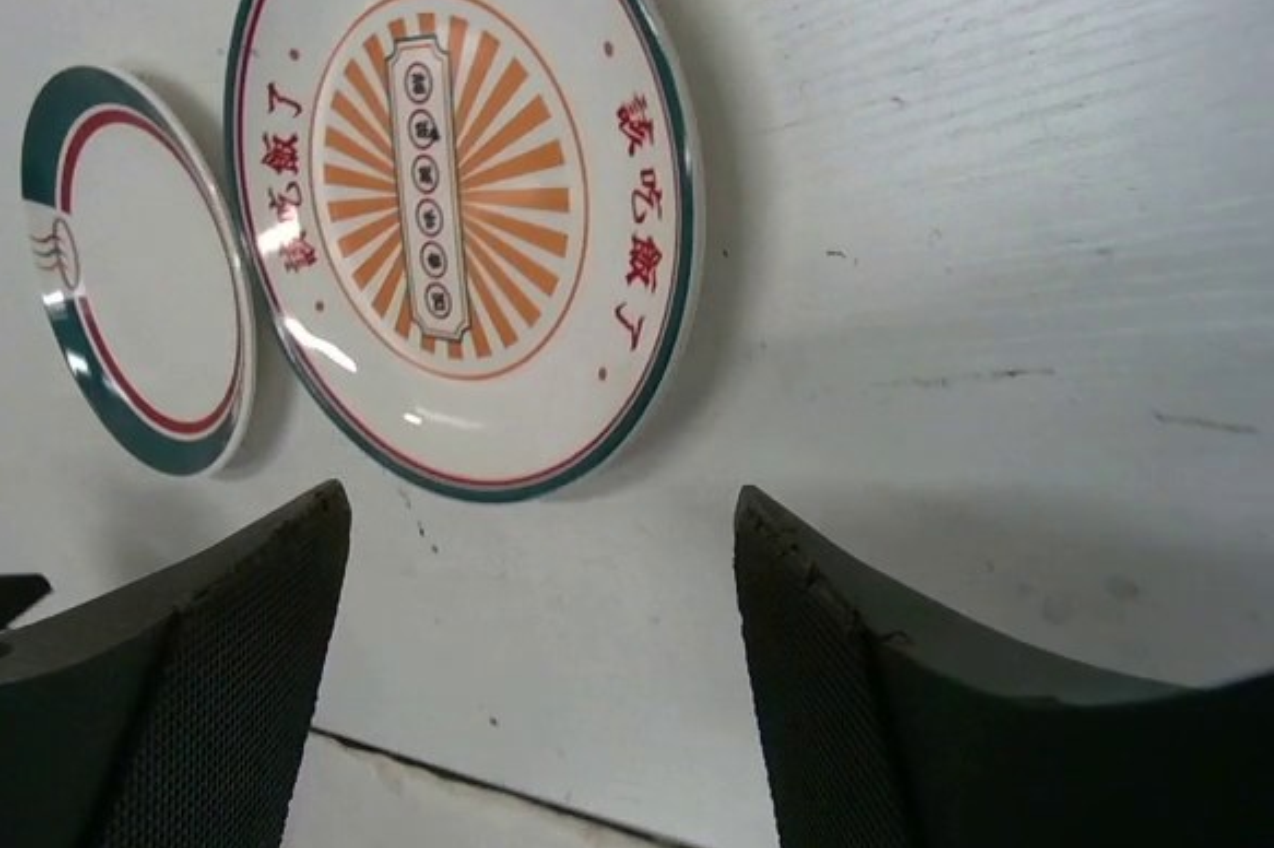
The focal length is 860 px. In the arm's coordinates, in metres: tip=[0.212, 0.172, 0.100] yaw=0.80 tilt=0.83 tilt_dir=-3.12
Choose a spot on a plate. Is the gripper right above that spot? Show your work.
Plate: at (466, 169)
Going straight down, the gripper lands at: (768, 384)
Gap right in the picture ≈ -0.095 m
Gap up in the picture ≈ 0.048 m
Picture right, in the arm's axes = (cos(yaw), sin(yaw)) = (cos(0.80), sin(0.80)) = (0.697, 0.717)
Picture up, in the arm's axes = (-sin(yaw), cos(yaw)) = (-0.717, 0.697)
Move = gap right · picture right + gap up · picture up = -0.095 · (0.697, 0.717) + 0.048 · (-0.717, 0.697) = (-0.101, -0.035) m
Target = tip + move = (0.212, 0.172) + (-0.101, -0.035) = (0.111, 0.137) m
Distance to move = √((-0.101)² + (-0.035)²) = 0.107 m
Lined up (within 0.02 m)? 0.107 ≥ 0.02, so no
